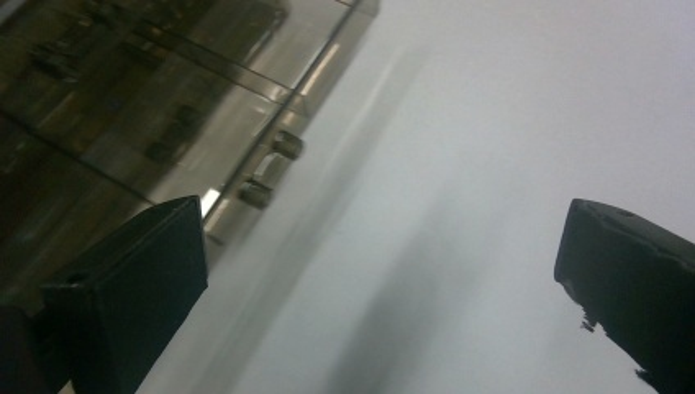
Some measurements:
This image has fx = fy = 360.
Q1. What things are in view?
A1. A clear plastic box-like container with dividers, a pale surface and two dark gripper fingers are in view.

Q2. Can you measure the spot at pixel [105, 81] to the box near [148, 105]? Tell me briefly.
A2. I'd say 2.5 centimeters.

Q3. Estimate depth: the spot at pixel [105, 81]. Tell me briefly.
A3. I'd say 14.9 centimeters.

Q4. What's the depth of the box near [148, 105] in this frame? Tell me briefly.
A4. 17.2 centimeters or so.

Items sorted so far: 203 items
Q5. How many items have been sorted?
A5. 203 items

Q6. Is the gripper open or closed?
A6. The gripper is open, with a wide gap between its two dark fingers.

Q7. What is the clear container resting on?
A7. The clear container appears to be resting on a plain whitish surface.

